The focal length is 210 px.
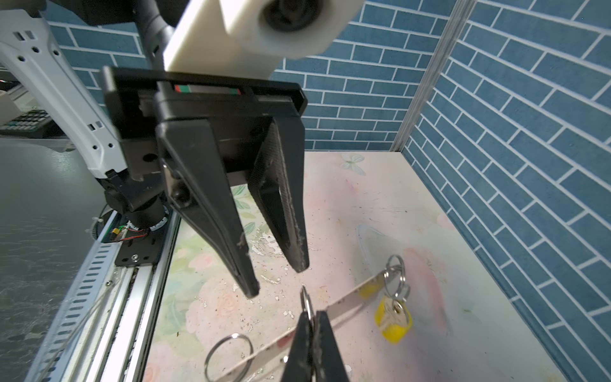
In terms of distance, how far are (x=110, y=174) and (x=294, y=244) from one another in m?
0.38

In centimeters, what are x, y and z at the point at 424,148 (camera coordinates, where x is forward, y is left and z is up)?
(73.9, -39.0, 16.5)

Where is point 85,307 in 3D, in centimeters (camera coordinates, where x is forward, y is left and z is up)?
(35.2, 36.9, -16.4)

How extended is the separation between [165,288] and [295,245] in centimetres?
39.2

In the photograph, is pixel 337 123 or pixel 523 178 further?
pixel 337 123

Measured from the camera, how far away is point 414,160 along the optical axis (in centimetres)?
78.7

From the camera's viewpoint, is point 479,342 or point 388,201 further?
point 388,201

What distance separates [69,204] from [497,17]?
104.6 centimetres

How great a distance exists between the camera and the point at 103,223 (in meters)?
0.45

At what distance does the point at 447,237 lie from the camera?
575mm

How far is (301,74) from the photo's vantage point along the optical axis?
0.61 m

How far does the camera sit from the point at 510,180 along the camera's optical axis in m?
0.49

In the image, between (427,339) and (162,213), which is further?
(162,213)

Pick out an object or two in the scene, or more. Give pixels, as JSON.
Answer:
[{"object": "metal ring", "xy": [306, 302]}]

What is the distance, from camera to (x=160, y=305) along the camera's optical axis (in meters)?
0.38

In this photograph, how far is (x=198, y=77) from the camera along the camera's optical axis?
9.7cm

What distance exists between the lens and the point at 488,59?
1.739 feet

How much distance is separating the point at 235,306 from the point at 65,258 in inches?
12.86
